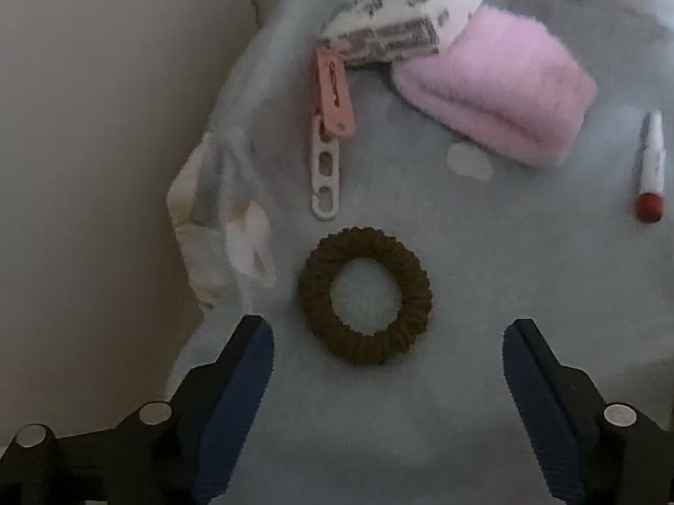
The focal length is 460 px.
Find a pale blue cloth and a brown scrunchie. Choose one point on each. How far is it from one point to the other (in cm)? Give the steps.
Pale blue cloth: at (389, 497), depth ≈ 13.8 cm
Brown scrunchie: at (365, 296), depth ≈ 17.0 cm
Difference in the image plane ≈ 6.8 cm
Depth difference = 17.0 − 13.8 = 3.2 cm
Distance = √(difference in the image plane² + depth difference²) = √(6.8² + 3.2²) = 7.5 cm
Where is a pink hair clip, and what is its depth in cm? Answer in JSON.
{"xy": [332, 89], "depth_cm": 19.7}
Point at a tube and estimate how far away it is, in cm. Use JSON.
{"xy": [648, 176], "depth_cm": 19.6}
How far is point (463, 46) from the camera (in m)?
0.188
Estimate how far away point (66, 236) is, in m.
0.158
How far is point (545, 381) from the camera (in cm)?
8.6
